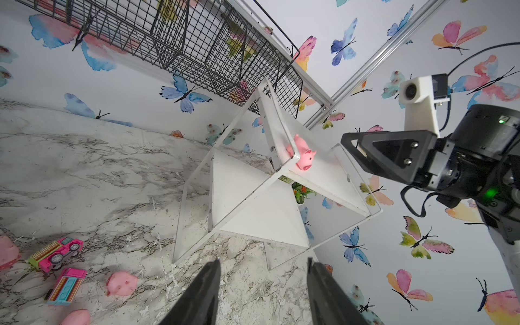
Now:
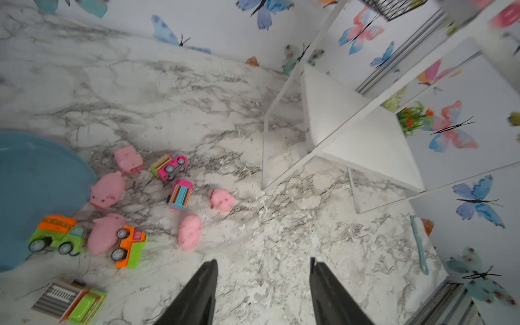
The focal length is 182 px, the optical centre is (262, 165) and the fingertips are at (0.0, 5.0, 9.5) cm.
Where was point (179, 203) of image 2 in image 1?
[63, 299]
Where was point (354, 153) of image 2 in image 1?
[251, 226]
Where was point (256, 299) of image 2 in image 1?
out of view
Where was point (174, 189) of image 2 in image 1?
[58, 282]
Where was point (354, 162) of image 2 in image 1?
[249, 234]
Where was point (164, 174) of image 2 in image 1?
[47, 266]
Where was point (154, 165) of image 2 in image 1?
[35, 256]
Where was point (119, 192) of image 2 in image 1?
out of view
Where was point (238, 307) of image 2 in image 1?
out of view
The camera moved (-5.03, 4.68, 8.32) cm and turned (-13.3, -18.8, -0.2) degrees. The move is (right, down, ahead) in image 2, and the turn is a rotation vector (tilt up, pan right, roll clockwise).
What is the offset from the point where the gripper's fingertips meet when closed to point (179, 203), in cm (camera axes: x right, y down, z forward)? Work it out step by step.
Same point in image 1: (63, 299)
Lens distortion: small, but non-square pixels can throw off triangulation
Estimated depth ≈ 27.2 cm
Right of the camera ≈ -12.3 cm
Down from the camera ≈ 5.3 cm
Offset = (right, down, depth) − fingertips = (-12.3, 5.3, 27.2) − (0.0, 5.0, 9.5) = (-12.3, 0.3, 17.7) cm
Between the fingers? no
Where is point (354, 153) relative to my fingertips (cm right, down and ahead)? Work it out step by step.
Same point in image 1: (251, 226)
Lens distortion: small
Without the rotation = (251, 226) rotated by (13.3, 18.8, 0.2) degrees = (311, 183)
Disparity in x = 311 − 354 = -43 px
Pixels from centre = 311 − 262 = 49 px
Depth = (focal length × move right − pixels from centre × move ahead) ÷ disparity = (182 × (-5.03) − 49 × 8.32) ÷ (-43) = (-915.46 − 407.68) ÷ (-43) = -1323.14 ÷ (-43) = 30.8 cm
Right of the camera = (x − centre x) × depth ÷ focal length = (354 − 262) × 30.8 ÷ 182 = 15.6 cm
Down from the camera = (y − centre y) × depth ÷ focal length = (153 − 165) × 30.8 ÷ 182 = -2.0 cm
Offset = (right, down, depth) − fingertips = (15.6, -2.0, 30.8) − (0.0, 5.0, 9.5) = (15.6, -7.0, 21.3) cm
Between the fingers? no
